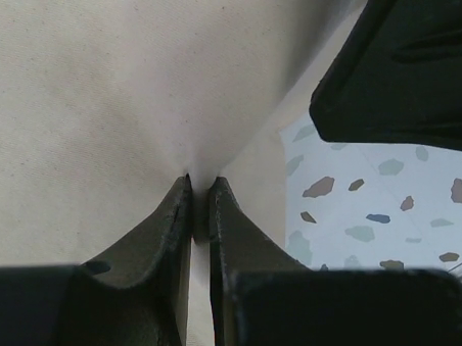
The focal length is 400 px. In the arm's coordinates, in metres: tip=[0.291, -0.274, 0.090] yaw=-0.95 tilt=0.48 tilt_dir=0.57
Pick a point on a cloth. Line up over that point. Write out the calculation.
Cloth: at (107, 30)
Where the gripper would land: (205, 120)
Gap right in the image ≈ -0.045 m
Gap up in the image ≈ 0.047 m
Image right, in the arm's axes = (cos(yaw), sin(yaw)) = (cos(-0.95), sin(-0.95)) = (0.582, -0.813)
Image up, in the arm's axes = (-sin(yaw), cos(yaw)) = (0.813, 0.582)
Move = gap right × image right + gap up × image up = -0.045 × (0.582, -0.813) + 0.047 × (0.813, 0.582) = (0.012, 0.064) m
Target = tip + move = (0.291, -0.274) + (0.012, 0.064) = (0.303, -0.210) m
Length of the move = √(0.012² + 0.064²) = 0.065 m
Lined up before moving (within 0.02 m)? 0.065 ≥ 0.02, so no
